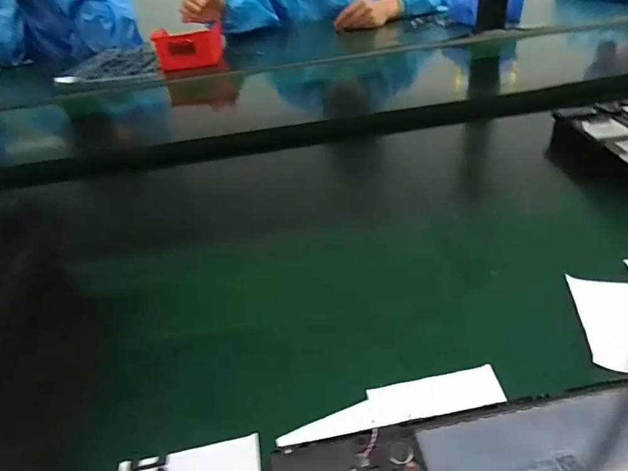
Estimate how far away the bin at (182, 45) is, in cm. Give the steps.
Edges: (155, 51), (223, 44)
True span ≈ 13.6 cm
Span in the image = √((223 - 155)² + (51 - 44)²) = 68 px
Focal length ≈ 440 px
Distance from the camera = focal length · true span / span in the image = 440 · 13.6 / 68 = 88.0 cm
